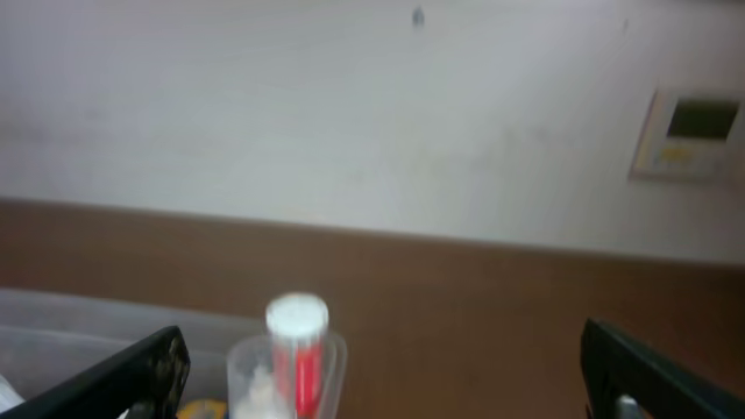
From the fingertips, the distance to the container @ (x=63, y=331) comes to 30.2 cm.
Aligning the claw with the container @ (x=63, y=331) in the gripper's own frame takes 23.1 cm left and 13.0 cm down.
